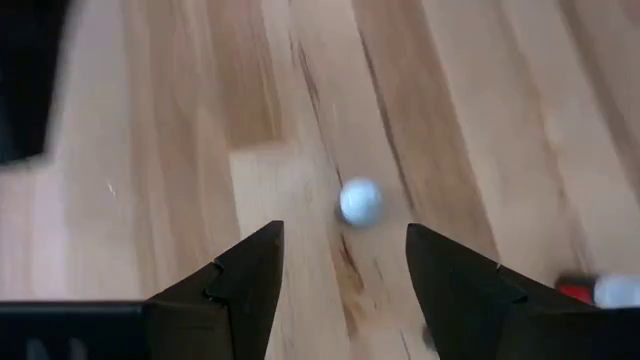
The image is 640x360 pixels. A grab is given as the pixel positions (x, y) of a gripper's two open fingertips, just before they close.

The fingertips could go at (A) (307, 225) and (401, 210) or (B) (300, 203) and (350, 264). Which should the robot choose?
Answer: A

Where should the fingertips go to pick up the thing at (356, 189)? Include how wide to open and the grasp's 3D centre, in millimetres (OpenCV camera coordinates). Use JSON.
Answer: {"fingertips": [[327, 180], [379, 238]], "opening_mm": 38, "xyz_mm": [15, 13, 161]}

